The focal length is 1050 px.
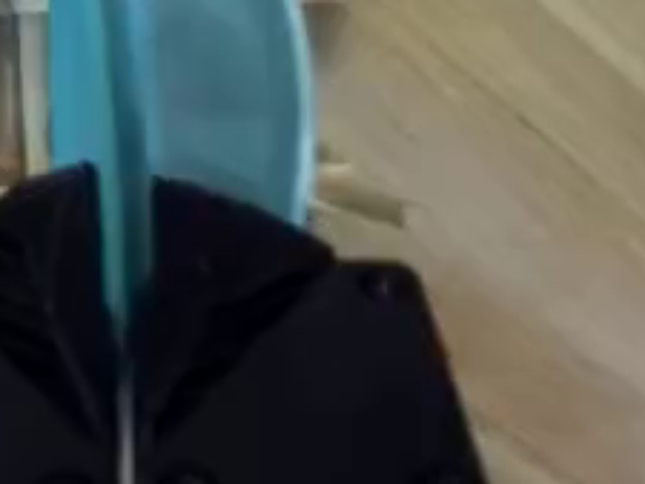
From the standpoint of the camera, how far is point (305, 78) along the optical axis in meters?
0.219

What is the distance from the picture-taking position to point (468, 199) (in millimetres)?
385

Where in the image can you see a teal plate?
(78, 115)

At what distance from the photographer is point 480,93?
0.380 metres

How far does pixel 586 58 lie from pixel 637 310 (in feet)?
0.322

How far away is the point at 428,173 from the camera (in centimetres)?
37.6

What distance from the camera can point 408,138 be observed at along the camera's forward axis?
14.58 inches

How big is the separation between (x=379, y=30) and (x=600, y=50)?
0.089 m

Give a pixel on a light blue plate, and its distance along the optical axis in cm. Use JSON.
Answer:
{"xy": [219, 81], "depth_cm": 23.4}

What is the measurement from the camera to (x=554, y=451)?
0.421 metres

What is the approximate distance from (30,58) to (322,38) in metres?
0.102

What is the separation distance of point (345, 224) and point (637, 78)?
127 millimetres

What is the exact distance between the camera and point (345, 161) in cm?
35.6

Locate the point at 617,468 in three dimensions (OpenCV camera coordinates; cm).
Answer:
(10.7, 8.3, 43.6)

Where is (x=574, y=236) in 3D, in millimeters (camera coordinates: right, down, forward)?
(89, -3, 408)

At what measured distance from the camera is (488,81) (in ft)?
1.248
